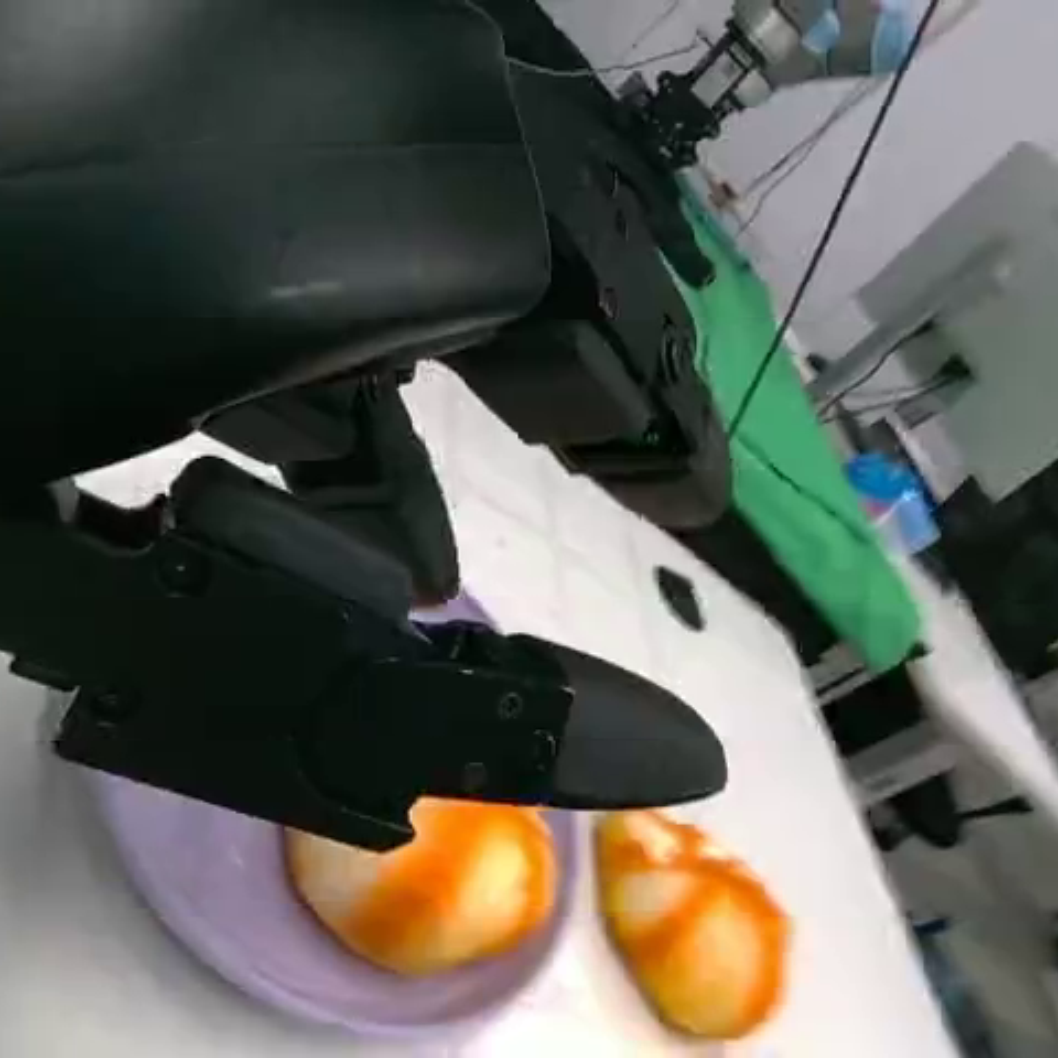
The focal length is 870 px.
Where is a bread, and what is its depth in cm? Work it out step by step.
Position in the image: (433, 884)
Edges: (316, 915), (555, 854)
Size in pixels = √((555 - 316)² + (915 - 854)²) = 247 px
Actual size ≈ 7.6 cm
Distance = focal length · actual size / size in pixels = 870 · 7.6 / 247 = 26.8 cm
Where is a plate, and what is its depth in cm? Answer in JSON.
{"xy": [203, 907], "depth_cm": 23.4}
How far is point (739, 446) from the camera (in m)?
0.68
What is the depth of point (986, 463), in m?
1.09
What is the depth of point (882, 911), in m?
0.59
